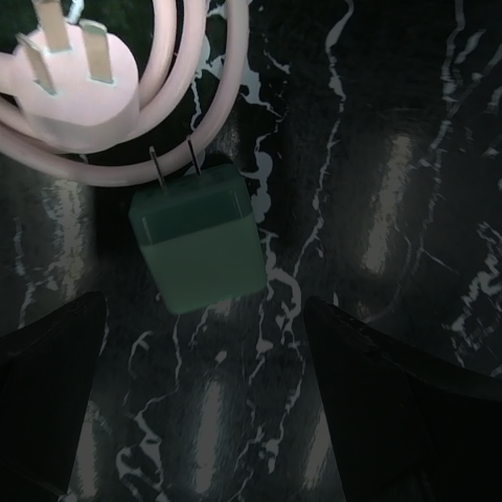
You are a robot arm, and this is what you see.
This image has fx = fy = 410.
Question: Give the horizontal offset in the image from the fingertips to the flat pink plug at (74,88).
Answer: 3.7 centimetres left to line up with the flat pink plug at (74,88).

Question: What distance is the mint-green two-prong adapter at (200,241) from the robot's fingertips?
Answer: 2.6 centimetres.

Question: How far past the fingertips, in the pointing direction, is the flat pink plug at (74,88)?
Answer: About 3.0 centimetres.

